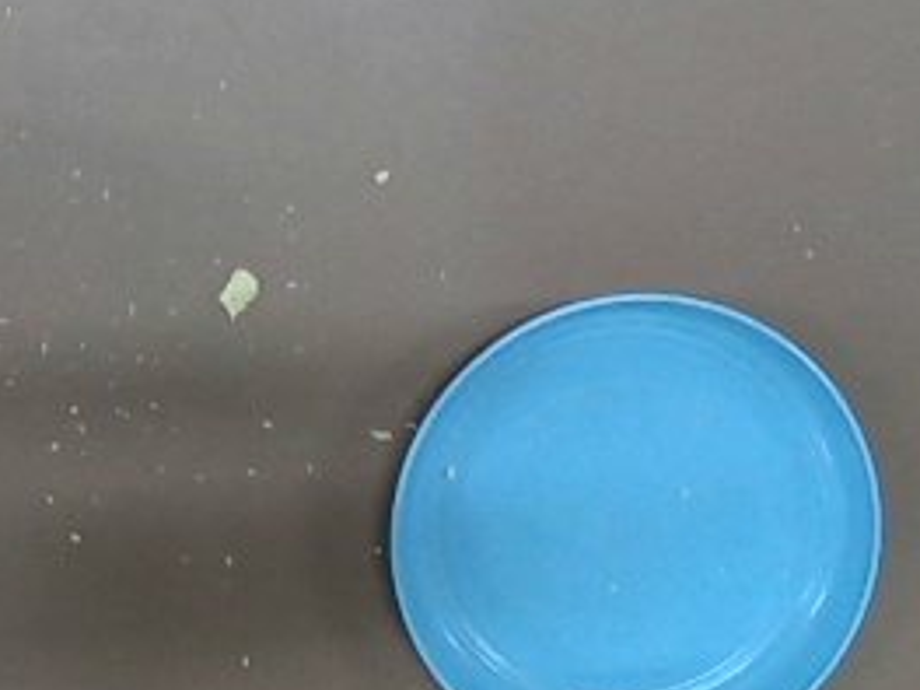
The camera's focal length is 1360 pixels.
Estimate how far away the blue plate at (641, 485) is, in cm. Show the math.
Actual size ≈ 19.8 cm
Opposite edges: (393, 528), (879, 528)
Size in pixels = 879 - 393 = 486 px
Depth = focal length × actual size / size in pixels = 1360 × 19.8 / 486 = 55.4 cm
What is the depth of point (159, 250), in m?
0.555
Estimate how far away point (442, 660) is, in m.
0.549
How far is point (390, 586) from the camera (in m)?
0.567
